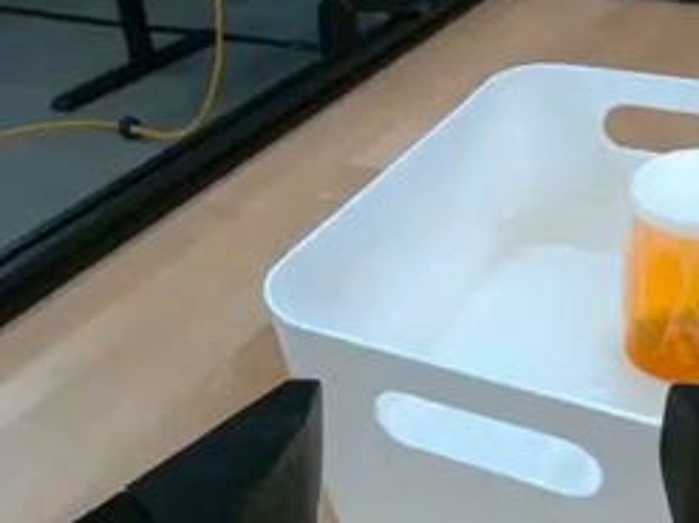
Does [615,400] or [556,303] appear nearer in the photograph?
[615,400]

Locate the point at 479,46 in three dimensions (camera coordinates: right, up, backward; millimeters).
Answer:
(93, 151, -643)

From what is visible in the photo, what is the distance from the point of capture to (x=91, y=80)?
122.00 inches

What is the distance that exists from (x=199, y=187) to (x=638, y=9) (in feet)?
1.29

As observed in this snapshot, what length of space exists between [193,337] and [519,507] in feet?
0.59

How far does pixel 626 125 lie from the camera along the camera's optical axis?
0.37 metres

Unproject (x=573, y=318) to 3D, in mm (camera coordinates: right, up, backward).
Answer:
(87, -22, -351)

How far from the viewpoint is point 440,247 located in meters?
0.33

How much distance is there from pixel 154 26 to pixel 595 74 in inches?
131.67

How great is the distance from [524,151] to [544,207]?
0.097ft

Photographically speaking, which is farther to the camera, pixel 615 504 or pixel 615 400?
pixel 615 400

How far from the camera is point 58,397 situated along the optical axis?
34.3cm

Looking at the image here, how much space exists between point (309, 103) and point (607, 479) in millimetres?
393

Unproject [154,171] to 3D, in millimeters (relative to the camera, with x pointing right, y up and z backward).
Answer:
(-97, 45, -469)

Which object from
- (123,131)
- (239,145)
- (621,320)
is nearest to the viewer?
(621,320)

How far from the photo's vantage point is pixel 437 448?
22.9 centimetres

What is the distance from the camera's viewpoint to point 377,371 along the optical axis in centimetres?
22.0

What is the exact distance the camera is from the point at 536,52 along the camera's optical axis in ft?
2.05

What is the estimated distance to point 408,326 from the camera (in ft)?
1.06

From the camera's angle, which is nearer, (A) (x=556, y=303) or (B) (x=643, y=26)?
(A) (x=556, y=303)

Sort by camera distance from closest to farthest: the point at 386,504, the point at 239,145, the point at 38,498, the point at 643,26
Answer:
1. the point at 386,504
2. the point at 38,498
3. the point at 239,145
4. the point at 643,26

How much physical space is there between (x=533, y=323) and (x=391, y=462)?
0.430ft

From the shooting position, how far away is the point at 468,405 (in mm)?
208
